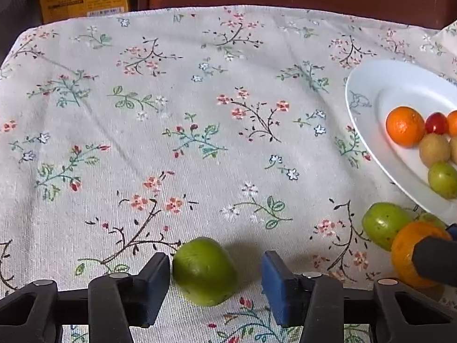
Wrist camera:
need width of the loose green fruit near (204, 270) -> The loose green fruit near (204, 270): about 2.6 cm.
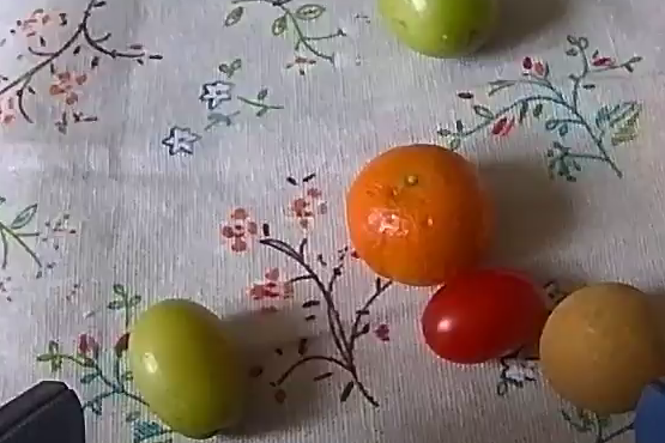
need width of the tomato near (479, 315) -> The tomato near (479, 315): about 2.7 cm.
